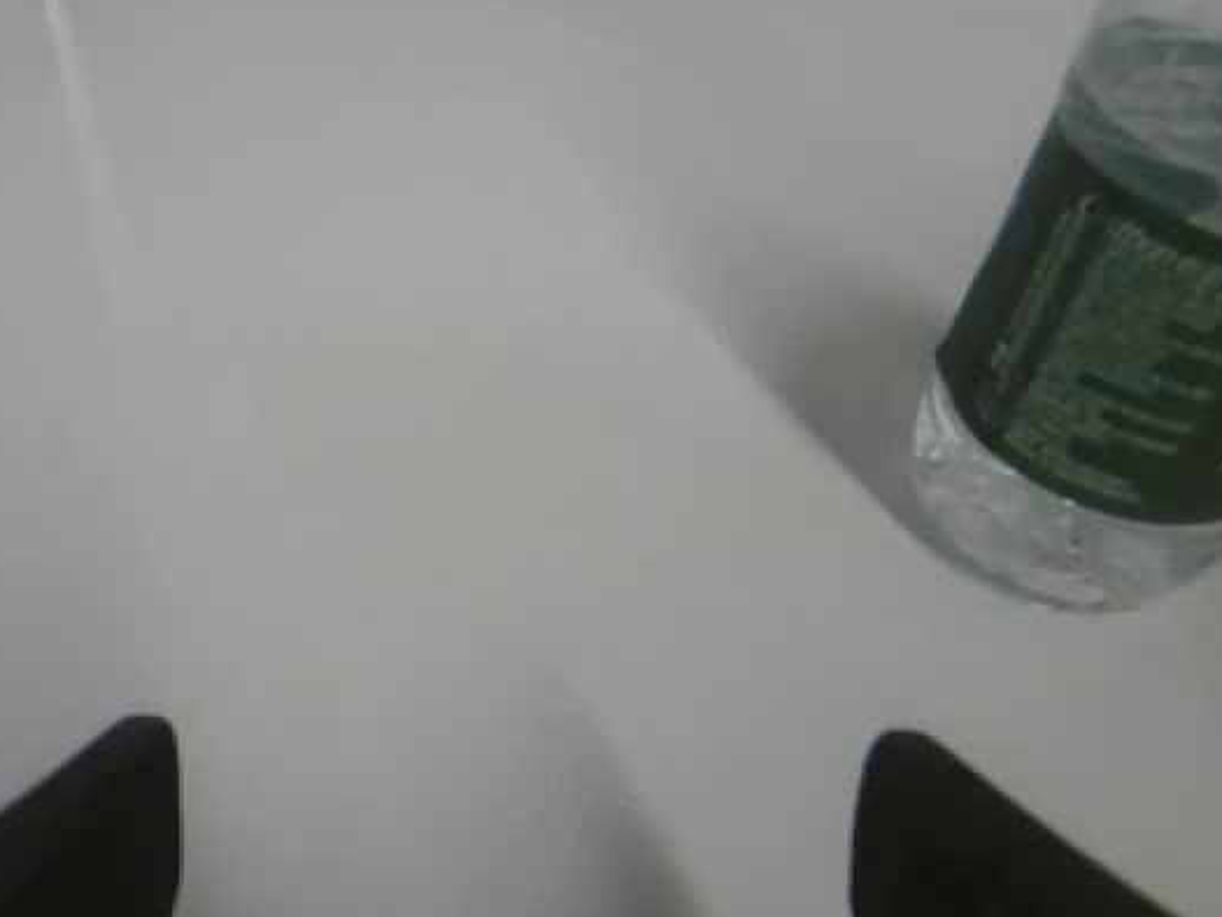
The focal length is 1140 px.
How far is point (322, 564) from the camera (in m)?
0.205
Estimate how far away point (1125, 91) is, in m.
0.164
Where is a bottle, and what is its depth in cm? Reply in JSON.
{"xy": [1113, 350], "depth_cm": 17.5}
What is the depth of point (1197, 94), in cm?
15.9
